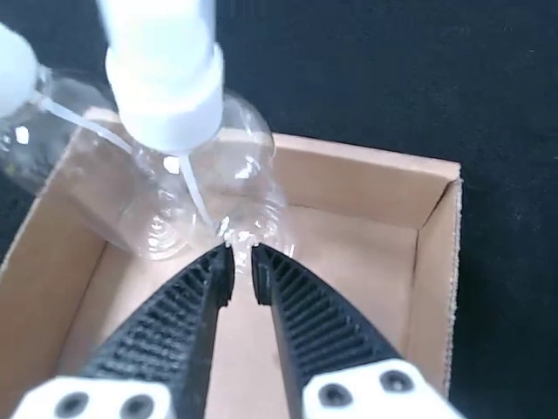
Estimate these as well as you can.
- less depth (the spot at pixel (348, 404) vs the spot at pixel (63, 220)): spot at pixel (348, 404)
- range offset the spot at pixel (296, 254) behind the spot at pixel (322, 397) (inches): 4.5
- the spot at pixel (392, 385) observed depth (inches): 3.1
